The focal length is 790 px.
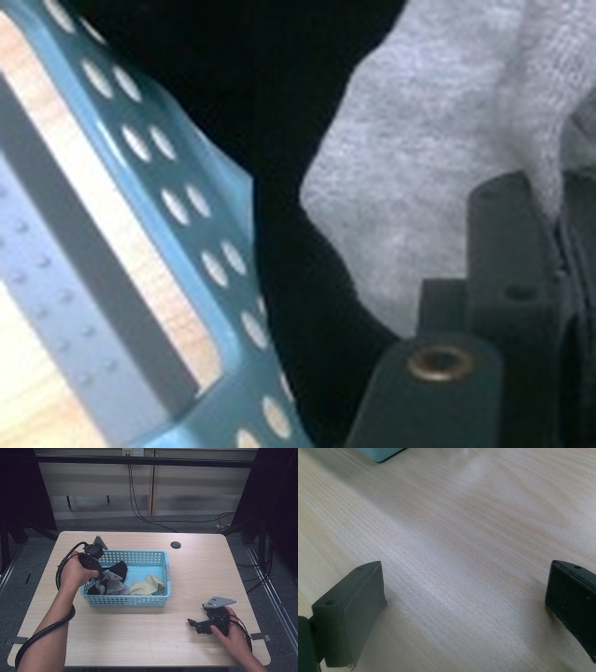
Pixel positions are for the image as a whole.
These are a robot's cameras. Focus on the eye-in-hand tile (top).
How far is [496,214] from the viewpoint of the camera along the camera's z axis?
96mm

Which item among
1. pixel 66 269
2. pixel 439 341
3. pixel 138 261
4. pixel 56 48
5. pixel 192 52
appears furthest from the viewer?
pixel 138 261

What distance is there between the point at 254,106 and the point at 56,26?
0.146 ft

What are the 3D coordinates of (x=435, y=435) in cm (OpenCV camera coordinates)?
(1.1, 1.7, 6.2)

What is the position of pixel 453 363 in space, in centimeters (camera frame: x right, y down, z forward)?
(1.4, 1.3, 7.2)

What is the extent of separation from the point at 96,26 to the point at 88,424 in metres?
0.101

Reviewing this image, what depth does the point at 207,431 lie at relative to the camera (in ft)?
0.425

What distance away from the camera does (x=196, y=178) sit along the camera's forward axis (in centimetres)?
18.8

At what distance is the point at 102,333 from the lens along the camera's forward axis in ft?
0.410

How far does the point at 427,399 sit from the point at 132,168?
103 millimetres

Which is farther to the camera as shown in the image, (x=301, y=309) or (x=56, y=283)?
(x=301, y=309)

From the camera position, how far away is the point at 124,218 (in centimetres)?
20.8

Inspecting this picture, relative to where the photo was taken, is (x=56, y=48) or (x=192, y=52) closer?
(x=56, y=48)

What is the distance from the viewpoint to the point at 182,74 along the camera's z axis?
0.595 ft

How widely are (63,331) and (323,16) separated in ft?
0.307

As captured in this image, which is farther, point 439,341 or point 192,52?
point 192,52

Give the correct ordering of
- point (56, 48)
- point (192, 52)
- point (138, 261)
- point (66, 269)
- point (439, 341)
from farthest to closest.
point (138, 261) → point (192, 52) → point (56, 48) → point (66, 269) → point (439, 341)

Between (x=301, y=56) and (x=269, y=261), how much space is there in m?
0.048

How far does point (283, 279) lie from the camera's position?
0.181 metres

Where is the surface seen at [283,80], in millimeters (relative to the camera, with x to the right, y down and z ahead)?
(-3, -33, 183)

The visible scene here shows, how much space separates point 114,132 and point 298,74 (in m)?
0.045

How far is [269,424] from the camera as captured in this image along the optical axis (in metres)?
0.149

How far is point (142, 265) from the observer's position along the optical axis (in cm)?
20.9
